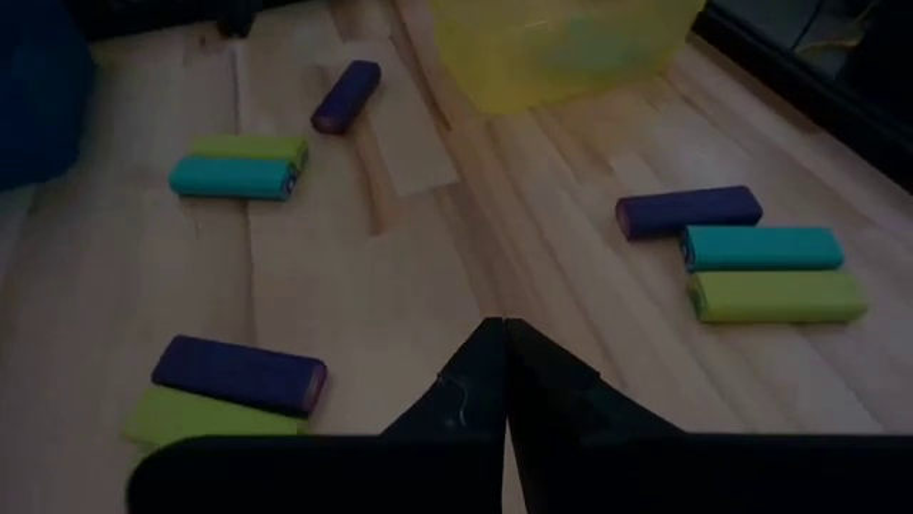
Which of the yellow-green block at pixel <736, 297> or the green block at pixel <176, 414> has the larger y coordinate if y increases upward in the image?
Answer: The yellow-green block.
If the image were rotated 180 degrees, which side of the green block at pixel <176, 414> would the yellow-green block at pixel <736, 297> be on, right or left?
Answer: Left.
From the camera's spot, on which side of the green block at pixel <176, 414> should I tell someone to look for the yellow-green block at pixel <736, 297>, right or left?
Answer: Right.
